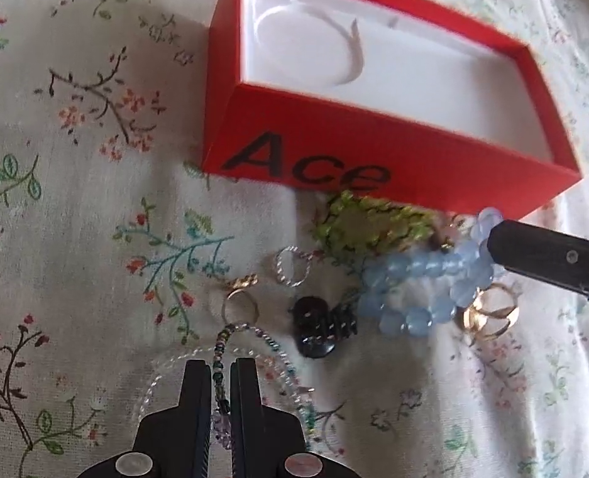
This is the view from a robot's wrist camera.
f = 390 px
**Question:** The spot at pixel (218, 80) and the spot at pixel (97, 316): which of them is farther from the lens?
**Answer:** the spot at pixel (218, 80)

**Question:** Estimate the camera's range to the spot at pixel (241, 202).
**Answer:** 191 mm

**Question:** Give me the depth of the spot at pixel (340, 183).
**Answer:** 204 mm

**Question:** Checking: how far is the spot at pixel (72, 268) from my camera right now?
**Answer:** 153 mm

